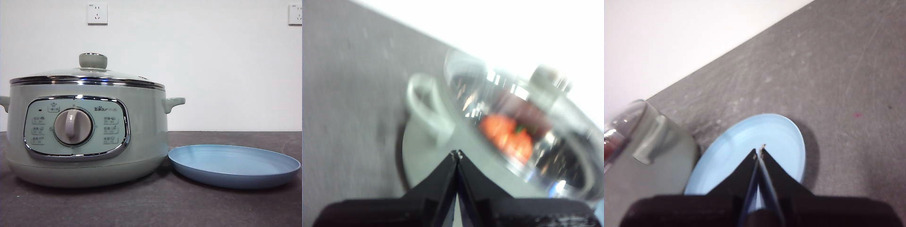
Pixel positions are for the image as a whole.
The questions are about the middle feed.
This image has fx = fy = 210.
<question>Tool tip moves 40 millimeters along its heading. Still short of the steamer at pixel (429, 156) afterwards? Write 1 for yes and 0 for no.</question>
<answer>1</answer>
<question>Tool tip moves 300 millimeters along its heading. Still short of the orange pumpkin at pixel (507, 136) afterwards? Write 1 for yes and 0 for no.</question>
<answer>0</answer>
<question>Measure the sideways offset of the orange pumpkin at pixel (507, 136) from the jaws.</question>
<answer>Around 0.069 meters to the right.</answer>
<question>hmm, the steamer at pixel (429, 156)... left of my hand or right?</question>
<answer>Looks like left.</answer>
